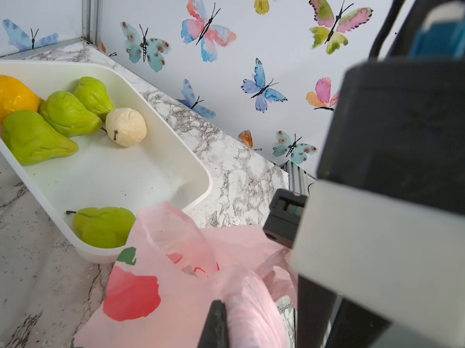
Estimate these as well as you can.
approach-axis distance from fingertips to the white tray seen at 131,178 (centimetres): 30.3
the small green pear seen at 36,144 sideways correction (centimetres; positive means right): -26.5
TCP to the small green pear seen at 36,144 along tool axis (centimetres): 23.2
the white tray seen at 131,178 lateral side relative to the gripper: left
